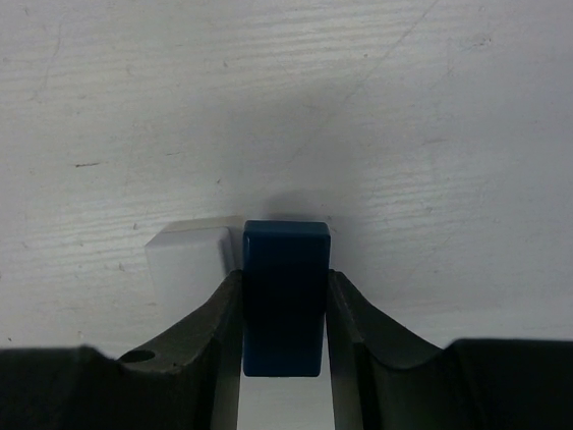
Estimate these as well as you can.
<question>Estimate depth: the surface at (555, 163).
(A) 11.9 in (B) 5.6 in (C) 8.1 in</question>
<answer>B</answer>
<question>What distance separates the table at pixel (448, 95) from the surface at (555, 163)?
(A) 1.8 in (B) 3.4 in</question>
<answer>A</answer>
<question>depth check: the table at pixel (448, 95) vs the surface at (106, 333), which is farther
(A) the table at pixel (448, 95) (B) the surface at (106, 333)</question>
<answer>B</answer>
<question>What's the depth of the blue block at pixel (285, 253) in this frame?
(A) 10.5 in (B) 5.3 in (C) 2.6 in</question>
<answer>B</answer>
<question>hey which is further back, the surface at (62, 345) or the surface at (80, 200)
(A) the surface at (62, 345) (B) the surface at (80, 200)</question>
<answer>A</answer>
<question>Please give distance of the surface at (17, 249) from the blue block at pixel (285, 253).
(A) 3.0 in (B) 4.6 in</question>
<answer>B</answer>
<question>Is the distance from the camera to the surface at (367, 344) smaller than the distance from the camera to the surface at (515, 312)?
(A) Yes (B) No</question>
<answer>A</answer>
